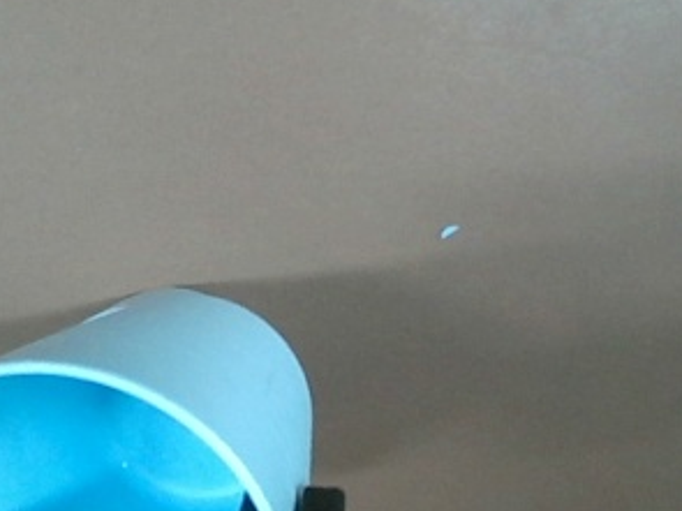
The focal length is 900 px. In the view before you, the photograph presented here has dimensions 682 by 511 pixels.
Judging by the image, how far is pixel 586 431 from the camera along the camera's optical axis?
353 millimetres

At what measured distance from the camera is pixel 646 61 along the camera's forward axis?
13.12 inches

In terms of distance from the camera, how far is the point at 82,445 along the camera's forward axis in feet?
0.675

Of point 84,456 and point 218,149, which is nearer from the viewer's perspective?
point 84,456

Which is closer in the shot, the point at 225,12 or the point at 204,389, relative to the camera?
the point at 204,389

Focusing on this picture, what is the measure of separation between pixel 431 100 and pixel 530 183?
0.049 meters

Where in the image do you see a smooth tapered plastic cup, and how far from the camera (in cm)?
[79, 465], 20.3 cm

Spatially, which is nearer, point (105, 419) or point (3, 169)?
point (105, 419)

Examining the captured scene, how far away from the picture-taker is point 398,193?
33.0cm

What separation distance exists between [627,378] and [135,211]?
0.199 m

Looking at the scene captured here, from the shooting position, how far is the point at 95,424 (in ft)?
0.695

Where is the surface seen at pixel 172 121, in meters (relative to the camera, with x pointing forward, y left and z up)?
(0.317, 0.060, 0.048)

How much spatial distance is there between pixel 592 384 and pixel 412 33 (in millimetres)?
152

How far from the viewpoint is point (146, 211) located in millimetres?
320

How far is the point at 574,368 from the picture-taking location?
34.8 centimetres

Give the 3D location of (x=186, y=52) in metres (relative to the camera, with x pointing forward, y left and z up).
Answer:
(0.314, 0.055, 0.072)

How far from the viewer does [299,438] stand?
0.724 feet

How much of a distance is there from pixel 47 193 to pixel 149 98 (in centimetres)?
4.9
